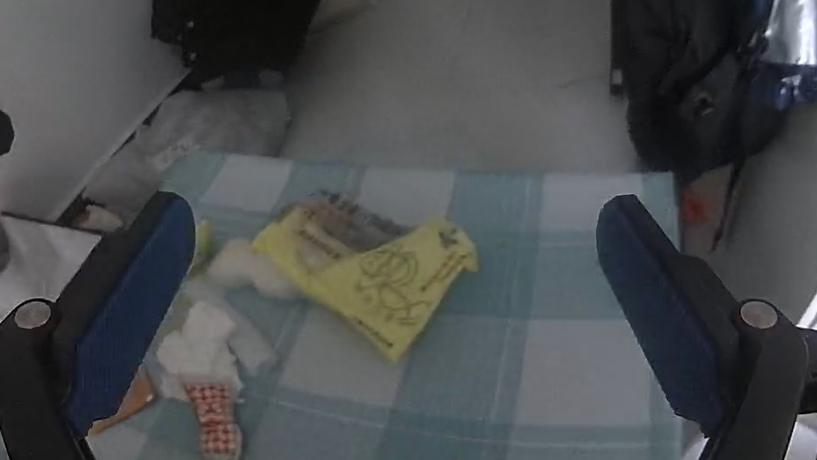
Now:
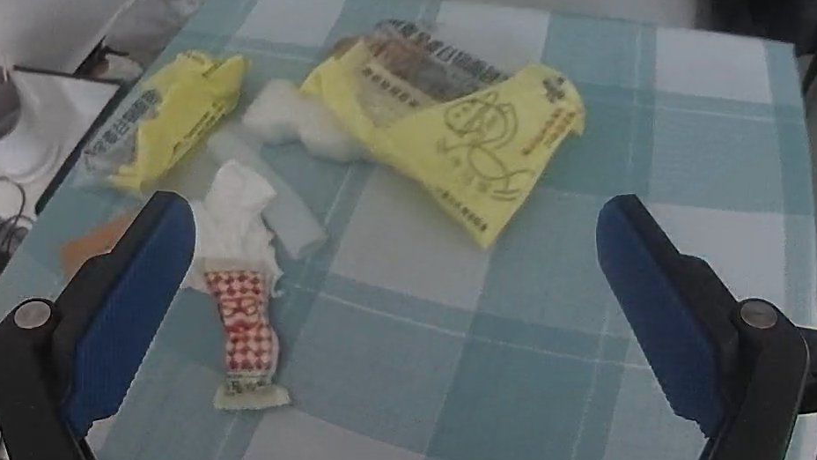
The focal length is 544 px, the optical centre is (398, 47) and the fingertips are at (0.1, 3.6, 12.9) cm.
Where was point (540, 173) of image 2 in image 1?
[437, 303]
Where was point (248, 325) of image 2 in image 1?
[218, 421]
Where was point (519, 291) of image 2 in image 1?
[424, 392]
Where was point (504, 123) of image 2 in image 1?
[407, 267]
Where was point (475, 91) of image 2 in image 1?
[385, 243]
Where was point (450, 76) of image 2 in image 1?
[365, 233]
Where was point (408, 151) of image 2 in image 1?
[333, 291]
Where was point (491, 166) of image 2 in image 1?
[396, 300]
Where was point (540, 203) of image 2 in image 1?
[439, 326]
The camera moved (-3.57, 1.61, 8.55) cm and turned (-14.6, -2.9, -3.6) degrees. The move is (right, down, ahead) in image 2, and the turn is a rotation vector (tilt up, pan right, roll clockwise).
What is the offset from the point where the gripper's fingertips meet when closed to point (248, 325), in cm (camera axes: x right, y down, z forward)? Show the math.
In image 1: (218, 421)
Lens distortion: too large to triangulate
Estimated depth ≈ 21.8 cm
Right of the camera ≈ -6.8 cm
Down from the camera ≈ 12.7 cm
Offset = (right, down, depth) - fingertips = (-6.8, 12.7, 21.8) - (0.1, 3.6, 12.9) = (-6.9, 9.1, 8.9) cm
Between the fingers? no
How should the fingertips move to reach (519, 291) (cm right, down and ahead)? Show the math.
In image 1: (424, 392)
Lens distortion: too large to triangulate
Estimated depth ≈ 22.6 cm
Right of the camera ≈ 5.5 cm
Down from the camera ≈ 11.1 cm
Offset = (right, down, depth) - fingertips = (5.5, 11.1, 22.6) - (0.1, 3.6, 12.9) = (5.4, 7.5, 9.7) cm
Between the fingers? no
